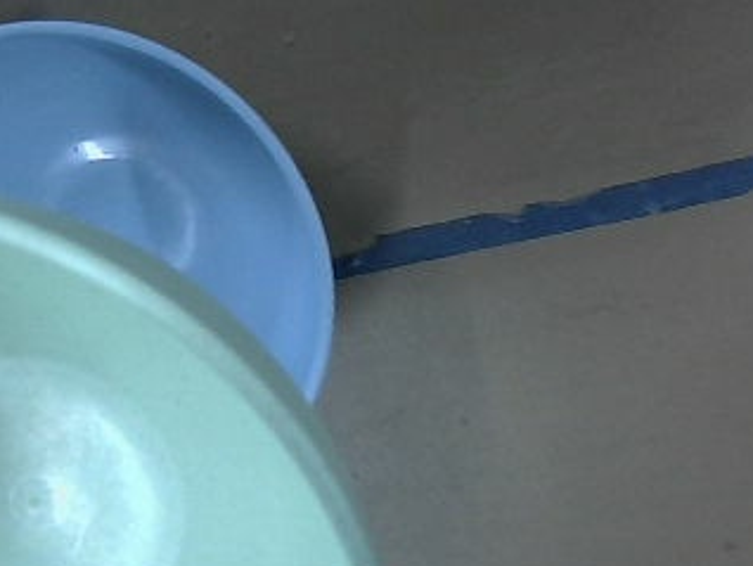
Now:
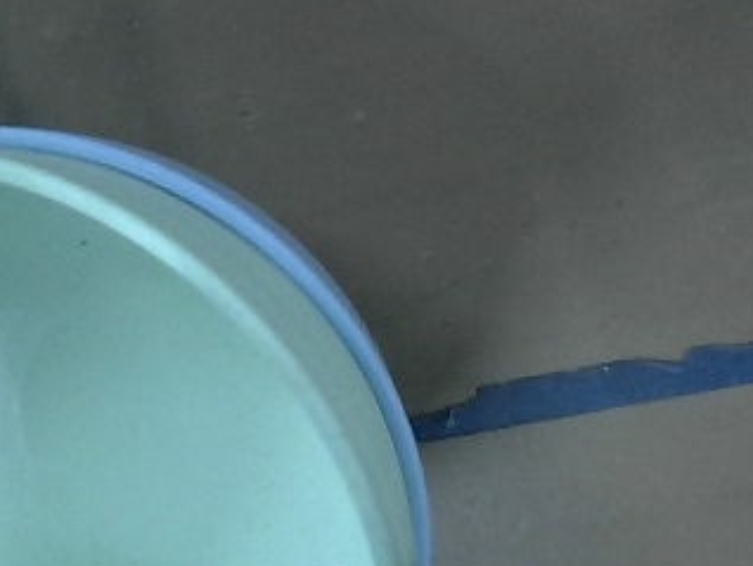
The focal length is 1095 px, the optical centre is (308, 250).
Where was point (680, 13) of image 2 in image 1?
out of view
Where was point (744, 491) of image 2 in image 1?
[569, 313]
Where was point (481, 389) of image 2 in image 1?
[379, 238]
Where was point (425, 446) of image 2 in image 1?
[339, 282]
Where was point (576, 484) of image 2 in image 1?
[449, 309]
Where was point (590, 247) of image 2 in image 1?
[453, 131]
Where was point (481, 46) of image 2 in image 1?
out of view
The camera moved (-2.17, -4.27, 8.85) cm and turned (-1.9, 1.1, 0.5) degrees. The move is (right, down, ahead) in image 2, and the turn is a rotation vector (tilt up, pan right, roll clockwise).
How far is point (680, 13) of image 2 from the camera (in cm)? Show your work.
In image 1: out of view, so can't triangulate
Depth ≈ 20.3 cm
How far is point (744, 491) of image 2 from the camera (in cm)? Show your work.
In image 1: (569, 313)
Lens distortion: small
Corrected for the turn = (569, 313) rotated by (1.9, -1.1, -0.5) degrees = (547, 274)
Disparity in y = 274 − 491 = -217 px
Pixels from centre = 274 − 250 = 24 px
Depth = (focal length × move down − pixels from centre × move ahead) ÷ disparity = (1095 × (-4.27) − 24 × 8.85) ÷ (-217) = (-4675.65 − 212.4) ÷ (-217) = -4888.05 ÷ (-217) = 22.5 cm
